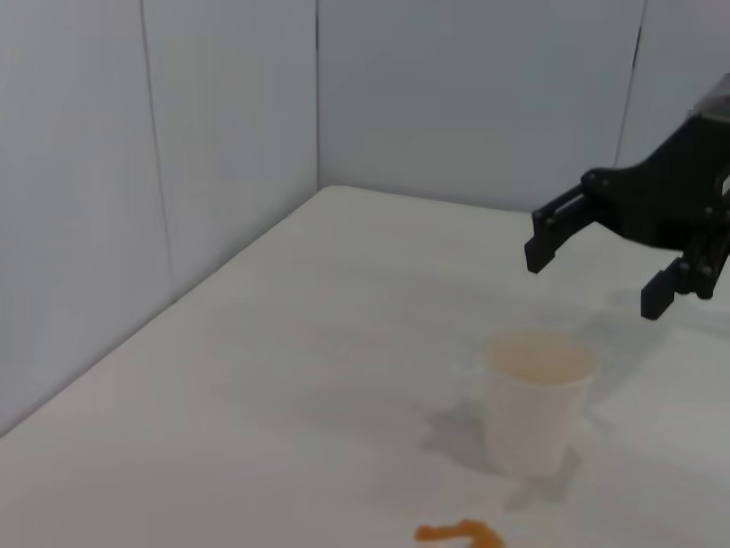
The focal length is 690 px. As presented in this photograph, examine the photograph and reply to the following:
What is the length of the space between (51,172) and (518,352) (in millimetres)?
347

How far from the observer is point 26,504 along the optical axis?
426mm

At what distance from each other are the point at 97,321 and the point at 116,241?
0.219 ft

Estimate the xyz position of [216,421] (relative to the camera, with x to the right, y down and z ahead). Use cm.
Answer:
(-10.2, 10.5, 50.4)

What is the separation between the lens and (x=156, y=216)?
0.618 metres

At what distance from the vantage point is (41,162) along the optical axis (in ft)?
1.574

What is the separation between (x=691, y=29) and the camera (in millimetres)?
759

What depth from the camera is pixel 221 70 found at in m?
0.682

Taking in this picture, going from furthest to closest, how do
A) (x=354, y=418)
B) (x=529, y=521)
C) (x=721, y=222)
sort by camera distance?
(x=354, y=418) → (x=529, y=521) → (x=721, y=222)

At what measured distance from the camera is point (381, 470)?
1.531 ft

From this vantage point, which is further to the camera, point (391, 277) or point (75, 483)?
point (391, 277)

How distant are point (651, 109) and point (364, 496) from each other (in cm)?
59.5

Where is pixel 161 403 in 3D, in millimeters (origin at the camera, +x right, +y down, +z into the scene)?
(-146, 94, 519)

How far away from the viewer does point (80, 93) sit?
0.504 meters

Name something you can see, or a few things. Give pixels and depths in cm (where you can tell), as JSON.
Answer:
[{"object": "stain", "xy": [459, 532]}, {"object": "cup", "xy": [535, 400], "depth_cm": 43.5}]

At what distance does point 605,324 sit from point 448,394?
0.667ft

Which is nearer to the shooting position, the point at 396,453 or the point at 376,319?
the point at 396,453

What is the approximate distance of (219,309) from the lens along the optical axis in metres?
0.649
